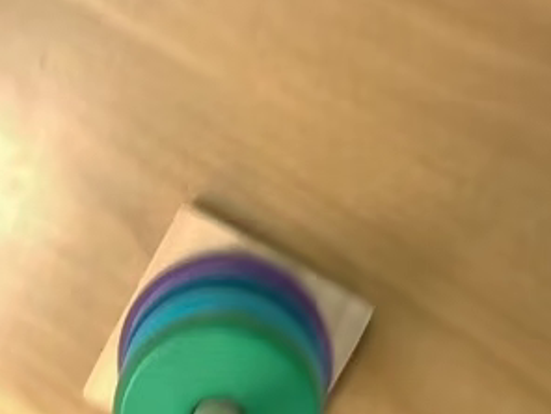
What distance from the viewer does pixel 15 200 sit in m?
0.288

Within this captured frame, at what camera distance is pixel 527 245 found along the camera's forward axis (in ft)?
0.968

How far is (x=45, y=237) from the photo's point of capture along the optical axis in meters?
0.290

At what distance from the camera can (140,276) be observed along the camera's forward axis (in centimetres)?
29.2

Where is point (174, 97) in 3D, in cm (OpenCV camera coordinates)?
(-4.1, -4.4, 28.7)

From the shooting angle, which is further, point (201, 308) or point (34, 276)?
point (34, 276)

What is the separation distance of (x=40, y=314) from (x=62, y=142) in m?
0.071

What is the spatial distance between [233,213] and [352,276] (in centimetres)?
5.4

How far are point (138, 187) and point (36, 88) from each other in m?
0.057

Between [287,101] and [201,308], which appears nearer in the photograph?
[201,308]

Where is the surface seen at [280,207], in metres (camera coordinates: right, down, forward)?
(0.002, 0.000, 0.291)

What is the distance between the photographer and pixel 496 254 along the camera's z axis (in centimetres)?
29.5

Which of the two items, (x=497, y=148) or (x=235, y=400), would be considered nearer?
(x=235, y=400)

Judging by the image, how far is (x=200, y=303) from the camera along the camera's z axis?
220 millimetres

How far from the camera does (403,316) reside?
0.296m

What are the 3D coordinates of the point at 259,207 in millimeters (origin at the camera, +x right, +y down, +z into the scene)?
(-7, 0, 291)

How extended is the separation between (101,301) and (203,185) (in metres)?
0.063

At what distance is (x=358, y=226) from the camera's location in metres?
0.293

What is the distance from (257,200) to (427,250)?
0.233 feet

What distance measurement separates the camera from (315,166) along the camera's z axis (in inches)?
11.43

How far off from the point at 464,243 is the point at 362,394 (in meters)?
0.074
